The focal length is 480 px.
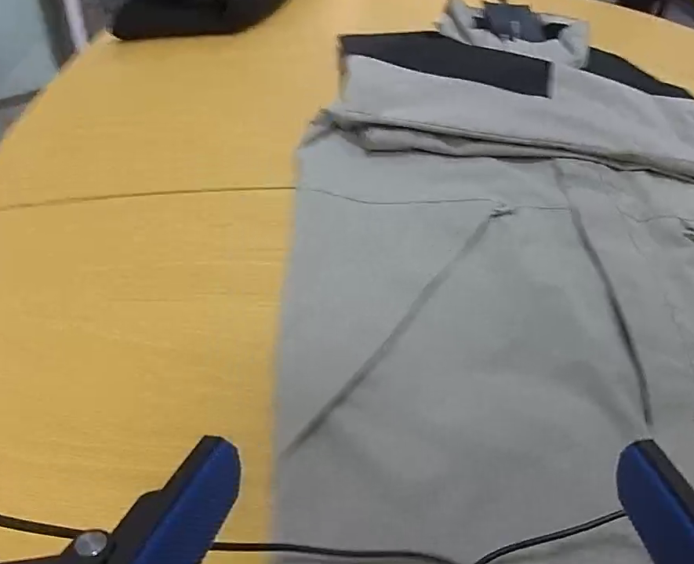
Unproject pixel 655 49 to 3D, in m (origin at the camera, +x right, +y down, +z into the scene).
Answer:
(0.594, -0.487, 0.735)

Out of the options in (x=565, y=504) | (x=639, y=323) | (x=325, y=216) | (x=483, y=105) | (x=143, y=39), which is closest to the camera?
(x=565, y=504)

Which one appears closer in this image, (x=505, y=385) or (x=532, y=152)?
(x=505, y=385)

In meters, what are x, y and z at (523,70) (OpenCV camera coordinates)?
(0.213, -0.273, 0.537)

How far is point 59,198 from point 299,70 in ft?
1.077

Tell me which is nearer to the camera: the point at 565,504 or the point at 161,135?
the point at 565,504

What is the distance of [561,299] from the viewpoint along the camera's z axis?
1.085 feet

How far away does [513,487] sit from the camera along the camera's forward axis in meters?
0.249

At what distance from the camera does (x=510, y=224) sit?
38.0 cm

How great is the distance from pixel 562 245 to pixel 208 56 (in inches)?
21.27

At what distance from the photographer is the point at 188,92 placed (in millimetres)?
546

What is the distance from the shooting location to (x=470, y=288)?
1.118 feet

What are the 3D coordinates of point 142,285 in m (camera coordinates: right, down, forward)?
(-0.163, 0.001, 0.356)

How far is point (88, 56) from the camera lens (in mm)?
668

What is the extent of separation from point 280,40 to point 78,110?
303mm

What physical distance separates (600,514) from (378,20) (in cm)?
74.0

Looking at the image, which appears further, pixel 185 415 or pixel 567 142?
pixel 567 142

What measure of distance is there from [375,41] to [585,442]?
536 millimetres

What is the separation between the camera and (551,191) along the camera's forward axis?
41.0 cm

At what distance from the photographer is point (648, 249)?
363mm

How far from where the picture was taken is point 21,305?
34.8 centimetres

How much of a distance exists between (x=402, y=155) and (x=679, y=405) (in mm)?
322

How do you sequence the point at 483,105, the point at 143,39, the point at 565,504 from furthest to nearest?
the point at 143,39 → the point at 483,105 → the point at 565,504
